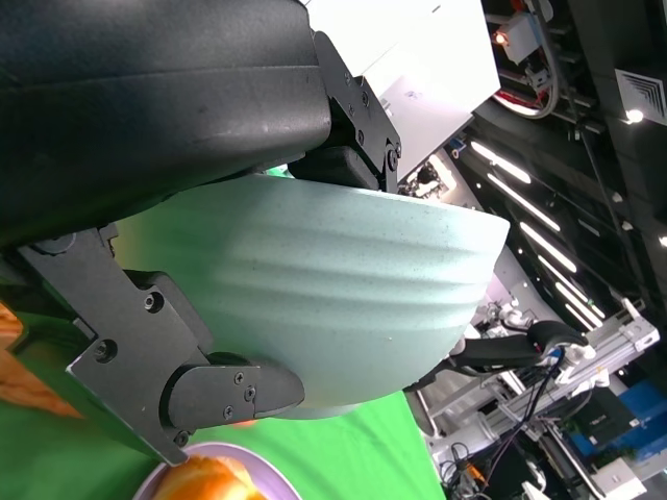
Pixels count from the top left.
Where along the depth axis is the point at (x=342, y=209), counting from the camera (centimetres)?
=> 13.7 centimetres.
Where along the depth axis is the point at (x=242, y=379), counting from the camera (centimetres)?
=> 12.5 centimetres.
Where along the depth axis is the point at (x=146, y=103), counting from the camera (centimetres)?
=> 7.1 centimetres.
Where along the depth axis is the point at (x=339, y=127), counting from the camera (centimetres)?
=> 13.5 centimetres.
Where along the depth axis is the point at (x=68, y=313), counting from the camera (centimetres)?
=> 8.2 centimetres.
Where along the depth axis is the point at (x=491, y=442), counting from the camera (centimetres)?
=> 230.7 centimetres.
